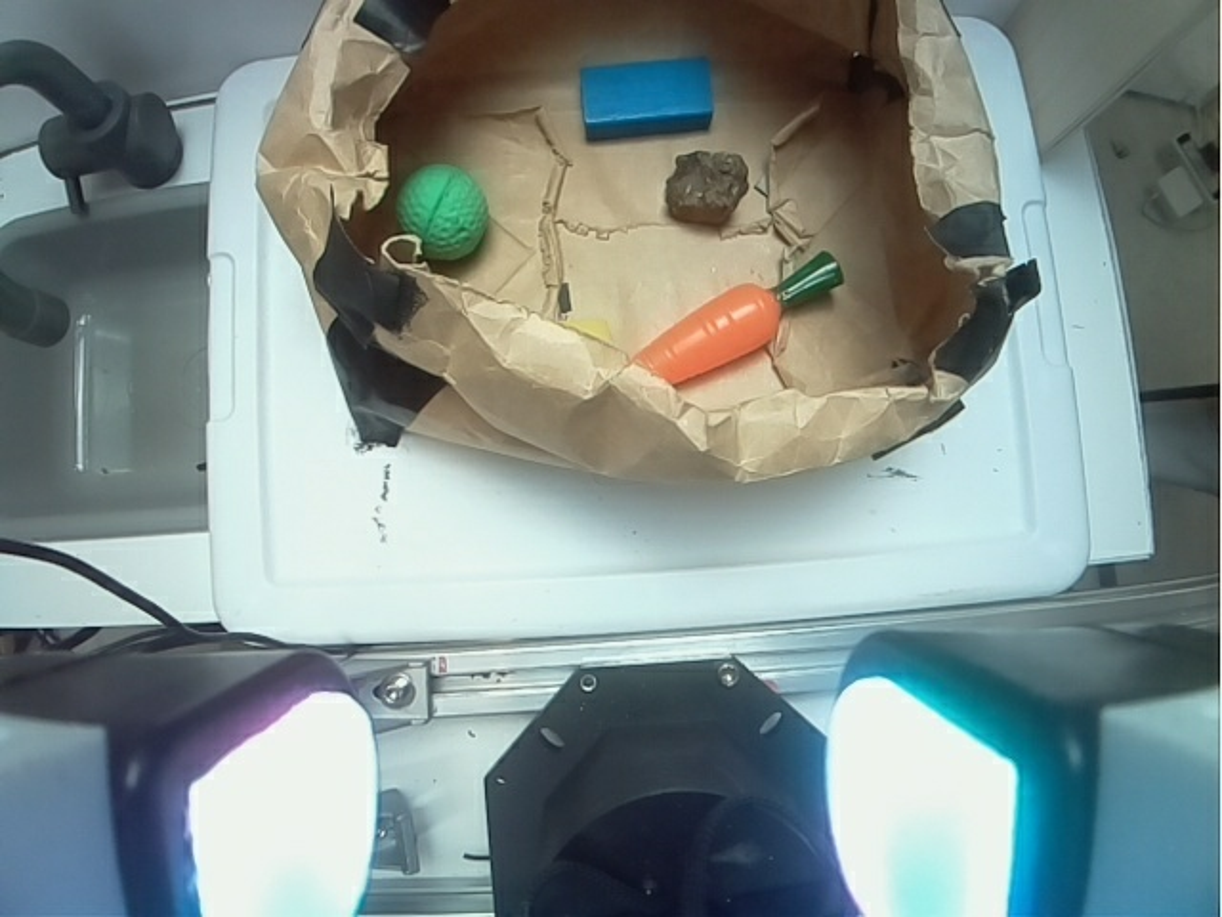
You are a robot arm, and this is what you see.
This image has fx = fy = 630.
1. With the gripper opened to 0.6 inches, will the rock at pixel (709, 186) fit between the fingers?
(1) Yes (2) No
2
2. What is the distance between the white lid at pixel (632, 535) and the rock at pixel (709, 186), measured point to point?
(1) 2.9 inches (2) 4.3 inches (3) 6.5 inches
3
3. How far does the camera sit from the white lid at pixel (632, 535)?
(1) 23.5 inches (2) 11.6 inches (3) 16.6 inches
2
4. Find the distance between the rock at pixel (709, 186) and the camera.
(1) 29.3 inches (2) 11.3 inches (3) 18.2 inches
2
